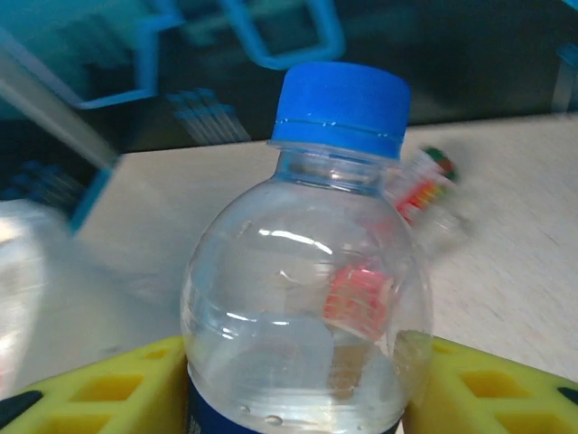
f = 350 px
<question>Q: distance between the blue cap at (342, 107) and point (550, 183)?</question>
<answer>45.9 cm</answer>
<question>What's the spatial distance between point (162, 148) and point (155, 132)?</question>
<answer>5.6 cm</answer>
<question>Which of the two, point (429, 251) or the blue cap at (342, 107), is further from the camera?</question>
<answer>Point (429, 251)</answer>
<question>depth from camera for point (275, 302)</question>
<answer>6.9 cm</answer>
